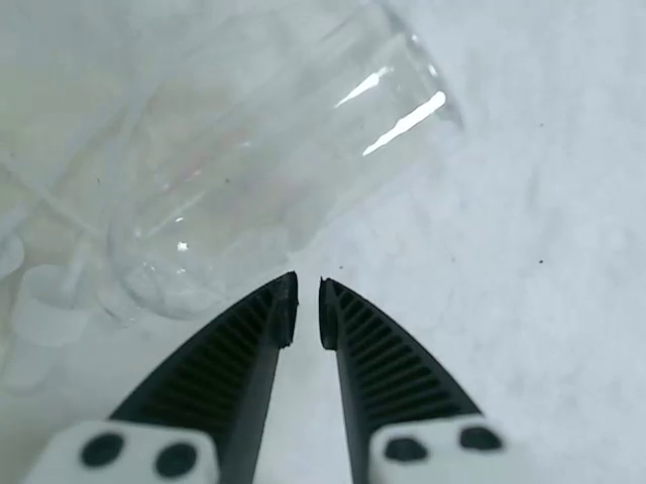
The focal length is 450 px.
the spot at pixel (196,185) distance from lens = 14.4 cm.
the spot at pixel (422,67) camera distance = 13.3 cm.
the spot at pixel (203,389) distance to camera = 9.2 cm.
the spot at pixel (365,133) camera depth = 13.8 cm.
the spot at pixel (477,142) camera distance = 13.9 cm.
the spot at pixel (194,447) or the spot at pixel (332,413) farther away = The spot at pixel (332,413).
